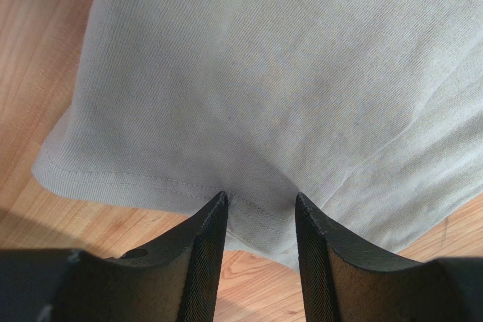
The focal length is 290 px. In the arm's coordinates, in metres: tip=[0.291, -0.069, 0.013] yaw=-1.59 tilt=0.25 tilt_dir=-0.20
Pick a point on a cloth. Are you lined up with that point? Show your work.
Cloth: pixel (360, 103)
Going straight down, the gripper lands at: (260, 194)
Error right in the image ≈ 0.044 m
Error up in the image ≈ 0.051 m
Image right, in the arm's axes = (cos(yaw), sin(yaw)) = (cos(-1.59), sin(-1.59)) = (-0.019, -1.000)
Image up, in the arm's axes = (-sin(yaw), cos(yaw)) = (1.000, -0.019)
Move = error right × image right + error up × image up = 0.044 × (-0.019, -1.000) + 0.051 × (1.000, -0.019) = (0.050, -0.045) m
Target = tip + move = (0.291, -0.069) + (0.050, -0.045) = (0.341, -0.114) m
Length of the move = √(0.050² + (-0.045)²) = 0.067 m
Lined up (within 0.02 m)? 0.067 ≥ 0.02, so no
